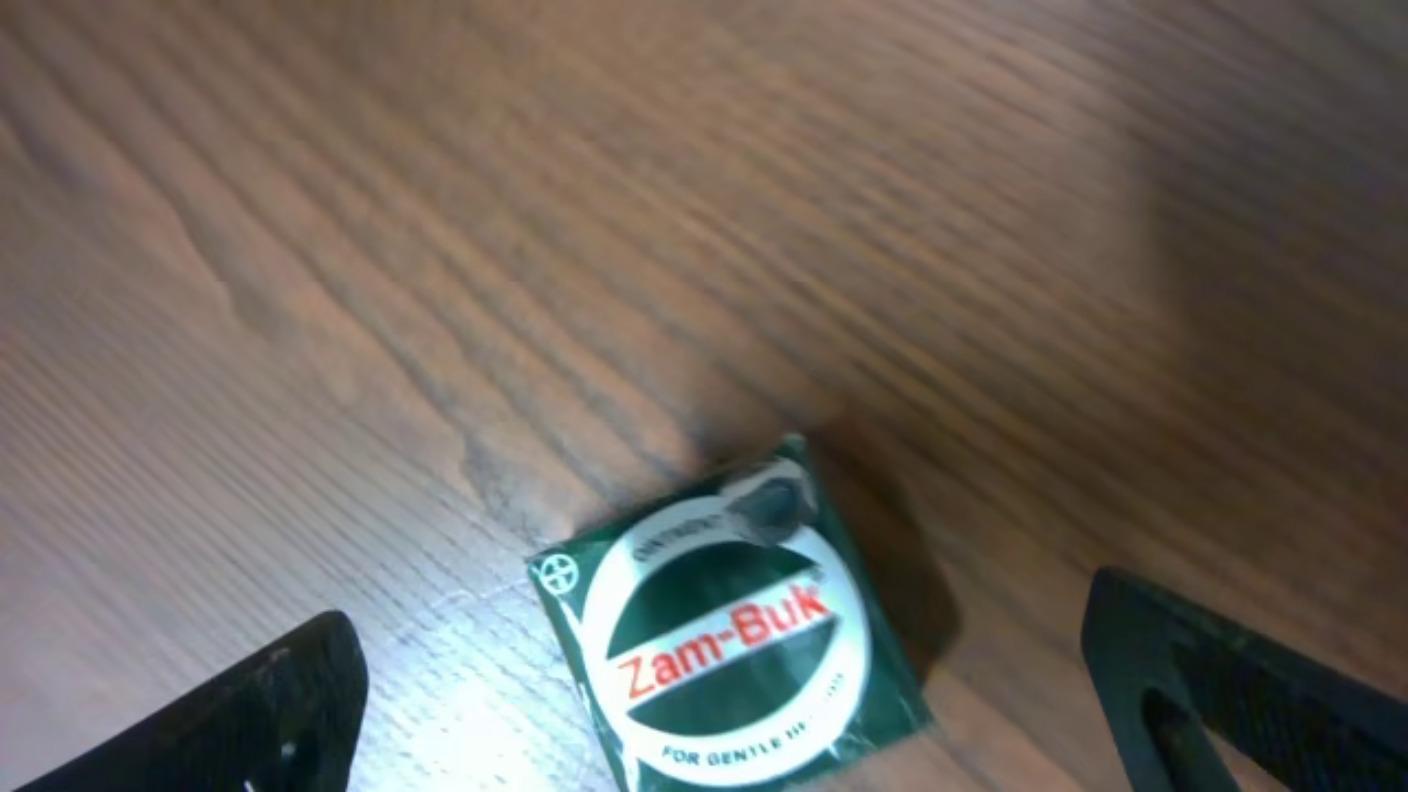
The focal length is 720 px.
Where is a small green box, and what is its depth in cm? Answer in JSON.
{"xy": [740, 669], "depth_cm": 13.8}
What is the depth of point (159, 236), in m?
0.197
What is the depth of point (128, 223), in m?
0.199
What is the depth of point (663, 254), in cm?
17.5
